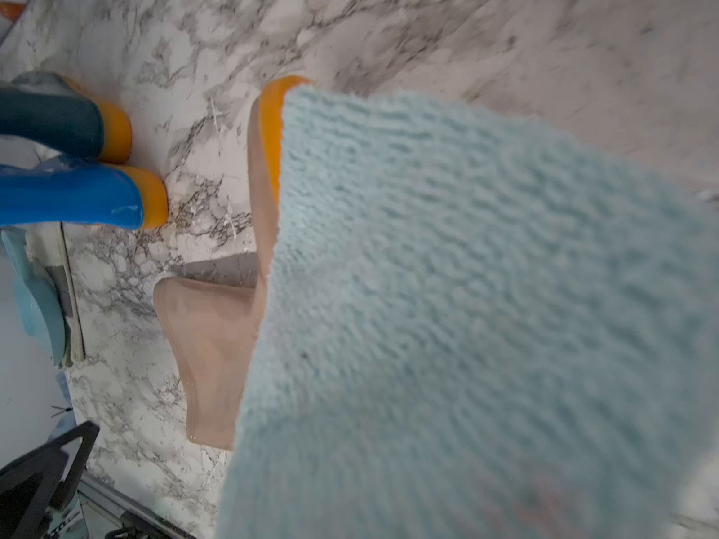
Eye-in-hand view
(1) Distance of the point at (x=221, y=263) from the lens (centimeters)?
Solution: The camera is 29.5 centimeters from the point at (x=221, y=263).
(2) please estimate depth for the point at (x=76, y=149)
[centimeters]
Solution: The point at (x=76, y=149) sits about 30.2 centimeters away.
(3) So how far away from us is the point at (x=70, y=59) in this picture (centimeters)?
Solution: It's about 37.5 centimeters away.
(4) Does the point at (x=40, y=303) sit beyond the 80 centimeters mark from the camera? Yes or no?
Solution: no
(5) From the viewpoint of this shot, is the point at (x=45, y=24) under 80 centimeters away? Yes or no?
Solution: yes
